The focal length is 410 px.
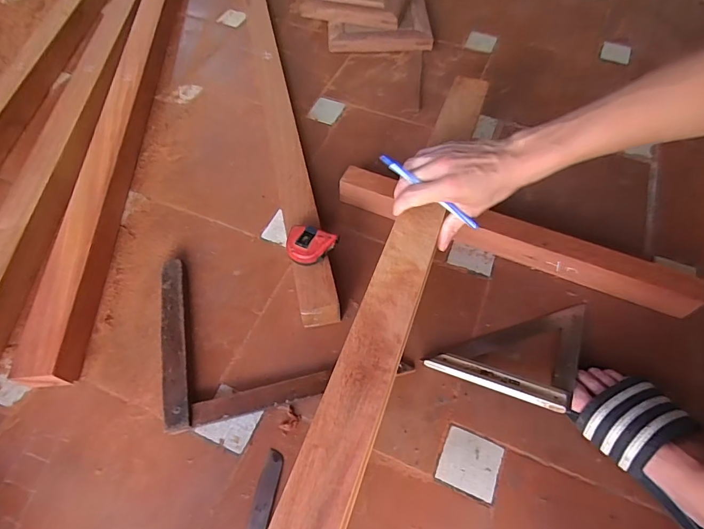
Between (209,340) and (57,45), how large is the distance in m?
0.79

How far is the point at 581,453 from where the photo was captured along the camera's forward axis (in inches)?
19.81

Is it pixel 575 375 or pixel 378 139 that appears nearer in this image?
pixel 575 375

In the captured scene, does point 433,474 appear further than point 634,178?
No

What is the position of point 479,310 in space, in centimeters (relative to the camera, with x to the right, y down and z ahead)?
(19.3, 7.0, 61.3)

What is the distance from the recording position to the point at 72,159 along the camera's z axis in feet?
2.35

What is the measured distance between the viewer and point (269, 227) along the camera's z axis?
2.281ft

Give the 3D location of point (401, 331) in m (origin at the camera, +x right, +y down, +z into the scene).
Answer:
(0.052, 0.070, 0.426)

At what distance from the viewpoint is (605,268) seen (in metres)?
0.59

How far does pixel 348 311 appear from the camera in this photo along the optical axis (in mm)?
610

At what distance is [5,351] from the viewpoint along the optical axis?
57.7 centimetres

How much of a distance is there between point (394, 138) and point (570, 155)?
46.0 centimetres

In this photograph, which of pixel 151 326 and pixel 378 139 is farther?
pixel 378 139

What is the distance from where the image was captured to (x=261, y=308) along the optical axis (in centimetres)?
61.6

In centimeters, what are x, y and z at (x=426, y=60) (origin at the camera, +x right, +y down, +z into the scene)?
(17.2, -46.7, 93.6)

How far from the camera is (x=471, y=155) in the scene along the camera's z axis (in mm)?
451

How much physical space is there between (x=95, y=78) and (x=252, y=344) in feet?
2.17

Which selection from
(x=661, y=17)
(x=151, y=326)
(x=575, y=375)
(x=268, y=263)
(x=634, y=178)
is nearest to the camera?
(x=575, y=375)

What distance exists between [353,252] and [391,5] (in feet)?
2.18

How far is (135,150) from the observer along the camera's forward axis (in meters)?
0.77

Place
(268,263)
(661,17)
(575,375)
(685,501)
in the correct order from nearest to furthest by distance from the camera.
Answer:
(685,501), (575,375), (268,263), (661,17)

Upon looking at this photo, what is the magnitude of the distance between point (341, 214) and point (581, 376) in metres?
0.43

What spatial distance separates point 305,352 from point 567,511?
375 mm
